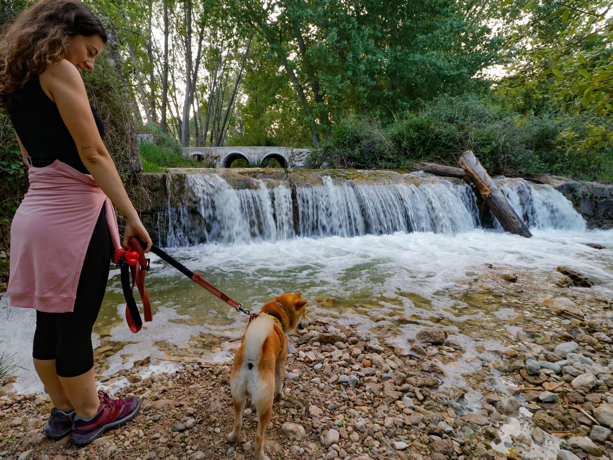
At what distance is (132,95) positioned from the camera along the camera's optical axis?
5424mm

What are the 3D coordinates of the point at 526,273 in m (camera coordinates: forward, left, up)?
(4.89, -3.46, -0.69)

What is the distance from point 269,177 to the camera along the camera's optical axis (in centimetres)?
810

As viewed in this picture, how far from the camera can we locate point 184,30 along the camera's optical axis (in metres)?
17.0

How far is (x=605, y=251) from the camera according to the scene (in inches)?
259

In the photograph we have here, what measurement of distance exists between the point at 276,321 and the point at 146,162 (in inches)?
272

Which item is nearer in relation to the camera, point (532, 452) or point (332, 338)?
point (532, 452)

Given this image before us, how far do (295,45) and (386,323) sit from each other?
17523mm

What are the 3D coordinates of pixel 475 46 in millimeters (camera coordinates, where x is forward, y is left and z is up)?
(14884, -8122, 8872)

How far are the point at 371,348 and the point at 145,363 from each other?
190 centimetres

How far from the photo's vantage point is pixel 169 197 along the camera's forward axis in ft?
21.9

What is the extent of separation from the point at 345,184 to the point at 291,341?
625cm

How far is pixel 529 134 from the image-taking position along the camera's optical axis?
35.7 feet

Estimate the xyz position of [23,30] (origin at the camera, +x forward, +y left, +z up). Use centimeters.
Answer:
(117, 116, 82)

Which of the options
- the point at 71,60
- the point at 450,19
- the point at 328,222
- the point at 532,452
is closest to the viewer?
the point at 71,60

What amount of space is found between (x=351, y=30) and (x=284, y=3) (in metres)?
3.38

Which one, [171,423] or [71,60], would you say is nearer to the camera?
[71,60]

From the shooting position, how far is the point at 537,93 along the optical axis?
435 centimetres

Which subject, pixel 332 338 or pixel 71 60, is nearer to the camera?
pixel 71 60

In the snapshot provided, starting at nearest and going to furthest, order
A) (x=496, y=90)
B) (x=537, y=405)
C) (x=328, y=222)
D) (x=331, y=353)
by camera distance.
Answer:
(x=537, y=405)
(x=331, y=353)
(x=496, y=90)
(x=328, y=222)

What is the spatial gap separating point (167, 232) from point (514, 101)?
15149mm

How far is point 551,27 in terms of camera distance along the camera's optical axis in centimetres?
784

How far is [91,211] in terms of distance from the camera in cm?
134
